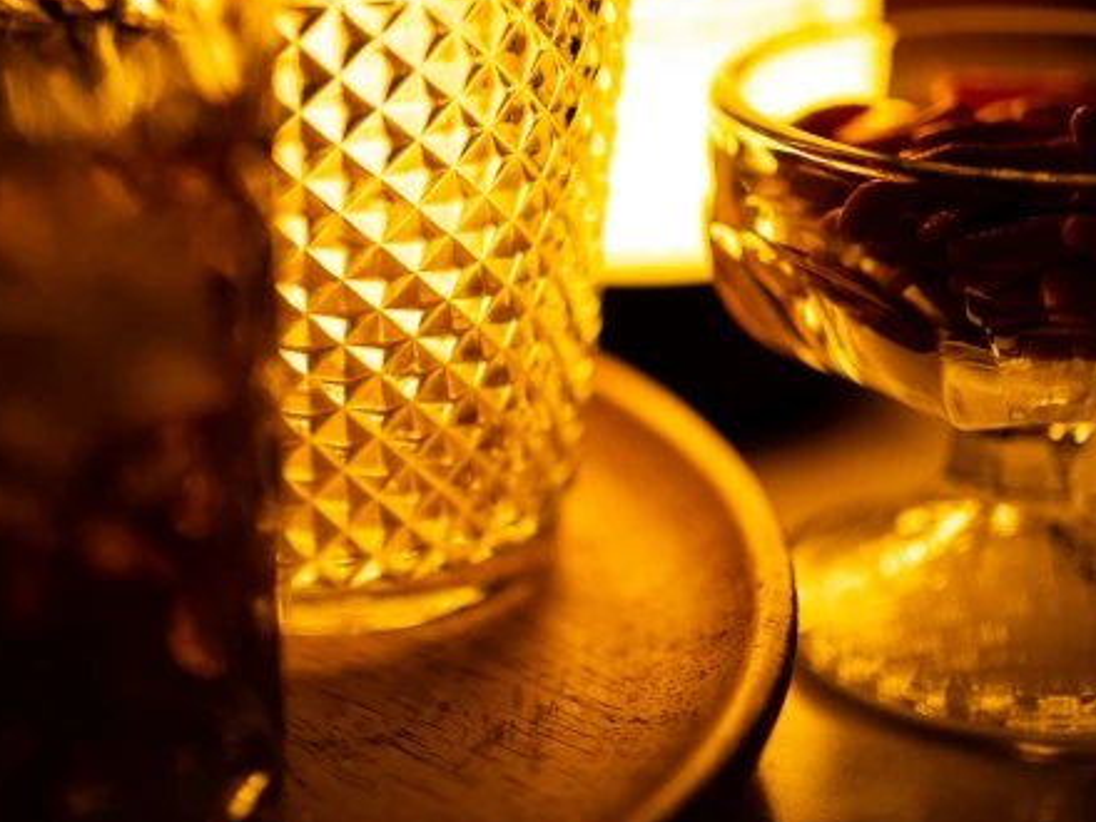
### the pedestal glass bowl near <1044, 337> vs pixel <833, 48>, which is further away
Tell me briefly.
pixel <833, 48>

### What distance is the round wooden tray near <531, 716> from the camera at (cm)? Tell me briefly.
Approximately 37.3 cm.

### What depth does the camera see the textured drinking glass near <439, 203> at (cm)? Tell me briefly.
Looks like 38.4 cm.

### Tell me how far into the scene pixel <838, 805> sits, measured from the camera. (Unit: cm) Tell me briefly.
38.4 cm from the camera.

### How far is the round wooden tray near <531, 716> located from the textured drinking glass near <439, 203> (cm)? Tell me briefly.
approx 6.6 cm

